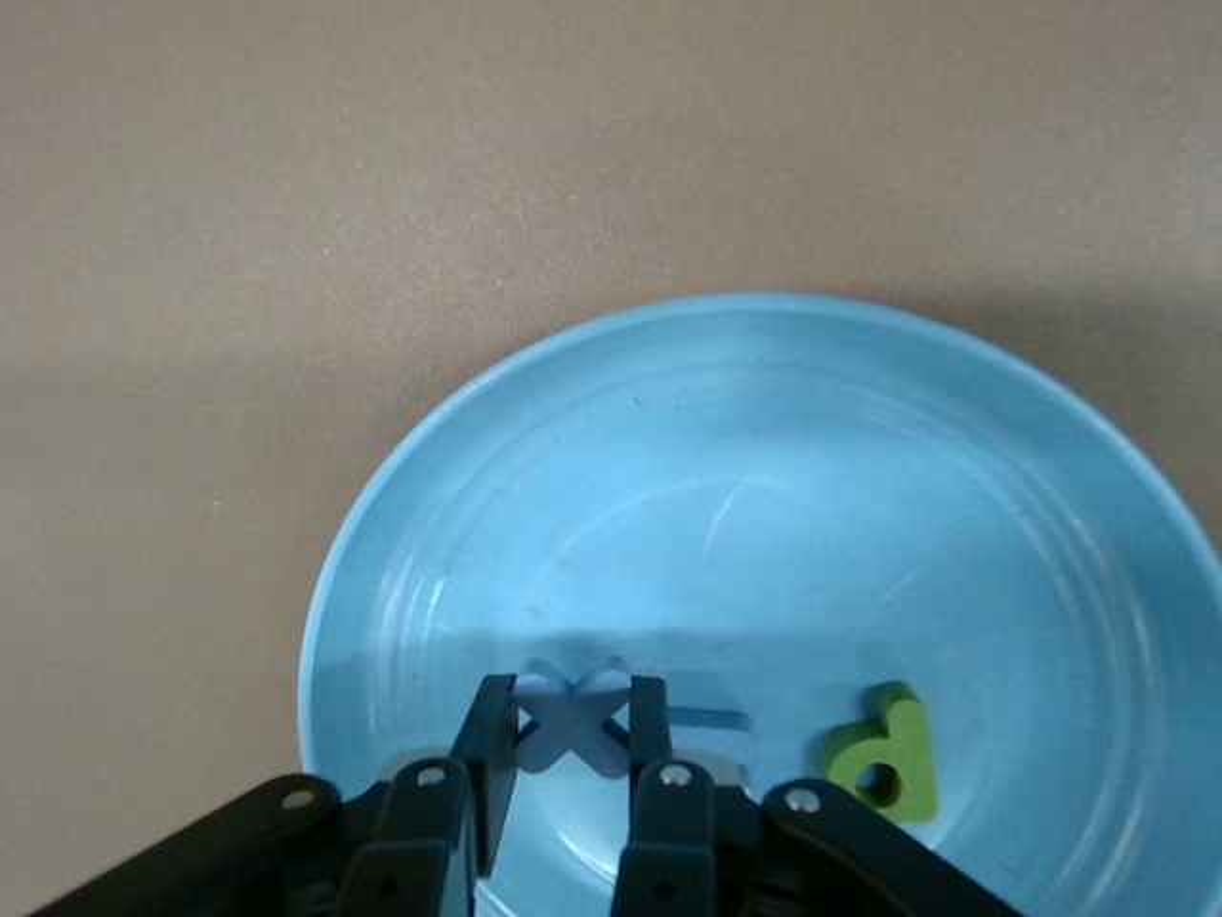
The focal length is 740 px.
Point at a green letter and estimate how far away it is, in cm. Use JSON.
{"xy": [886, 751], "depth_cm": 16.8}
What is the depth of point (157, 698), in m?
0.205
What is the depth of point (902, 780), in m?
0.168
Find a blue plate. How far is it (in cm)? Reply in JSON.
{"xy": [766, 497], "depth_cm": 16.8}
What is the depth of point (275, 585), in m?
0.193
